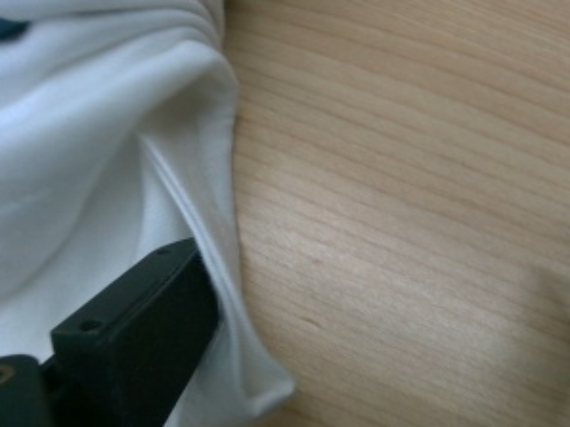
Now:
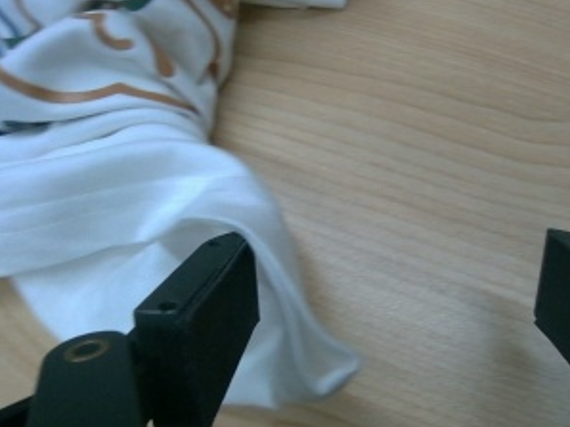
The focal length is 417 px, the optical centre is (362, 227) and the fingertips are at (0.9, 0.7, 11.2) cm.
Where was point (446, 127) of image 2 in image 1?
[532, 116]
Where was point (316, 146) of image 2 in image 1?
[369, 128]
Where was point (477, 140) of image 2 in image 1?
out of view
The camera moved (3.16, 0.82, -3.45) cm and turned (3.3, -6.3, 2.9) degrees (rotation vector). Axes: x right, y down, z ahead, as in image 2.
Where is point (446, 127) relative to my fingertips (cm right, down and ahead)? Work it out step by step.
Same point in image 1: (532, 116)
Lens distortion: small
With the camera's turn undone = (532, 116) rotated by (-3.3, 6.3, -2.9) degrees = (580, 126)
Disparity in x = 580 - 446 = 134 px
Pixels from centre = 580 - 362 = 218 px
Depth = (focal length × move right - pixels from centre × move ahead) / disparity = (417 × 3.16 - 218 × (-3.45)) / 134 = (1317.72 - (-752.1)) / 134 = 2069.82 / 134 = 15.4 cm
Right of the camera = (x - centre x) × depth / focal length = (446 - 362) × 15.4 / 417 = 3.1 cm
Down from the camera = (y - centre y) × depth / focal length = (127 - 227) × 15.4 / 417 = -3.7 cm
From the fingertips = (right, down, depth) - fingertips = (3.1, -3.7, 15.4) - (0.9, 0.7, 11.2) = (2.2, -4.4, 4.2) cm
Would closing now pinch that exact spot? no
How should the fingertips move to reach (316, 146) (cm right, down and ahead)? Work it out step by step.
Same point in image 1: (369, 128)
Lens distortion: small
With the camera's turn undone = (369, 128) rotated by (-3.3, 6.3, -2.9) degrees = (410, 151)
Disparity in x = 410 - 316 = 94 px
Pixels from centre = 410 - 362 = 48 px
Depth = (focal length × move right - pixels from centre × move ahead) / disparity = (417 × 3.16 - 48 × (-3.45)) / 94 = (1317.72 - (-165.6)) / 94 = 1483.32 / 94 = 15.8 cm
Right of the camera = (x - centre x) × depth / focal length = (316 - 362) × 15.8 / 417 = -1.7 cm
Down from the camera = (y - centre y) × depth / focal length = (146 - 227) × 15.8 / 417 = -3.1 cm
From the fingertips = (right, down, depth) - fingertips = (-1.7, -3.1, 15.8) - (0.9, 0.7, 11.2) = (-2.6, -3.8, 4.6) cm
Would closing now pinch that exact spot? no
